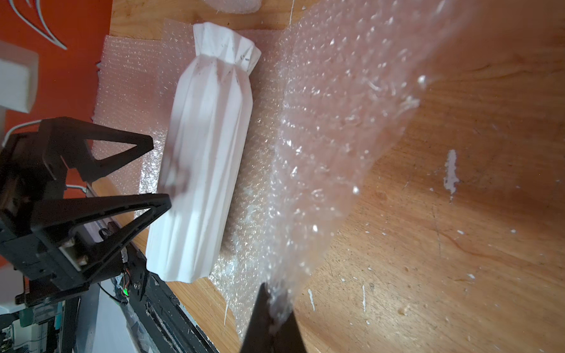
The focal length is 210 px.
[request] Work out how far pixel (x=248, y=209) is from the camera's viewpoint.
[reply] 25.3 centimetres
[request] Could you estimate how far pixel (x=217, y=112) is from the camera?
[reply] 20.6 centimetres
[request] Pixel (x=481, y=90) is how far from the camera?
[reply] 14.6 centimetres
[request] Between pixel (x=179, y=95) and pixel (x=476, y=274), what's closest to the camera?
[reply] pixel (x=476, y=274)
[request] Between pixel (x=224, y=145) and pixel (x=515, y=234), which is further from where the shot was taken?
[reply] pixel (x=224, y=145)
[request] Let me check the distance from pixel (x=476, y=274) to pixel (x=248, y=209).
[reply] 20.2 centimetres
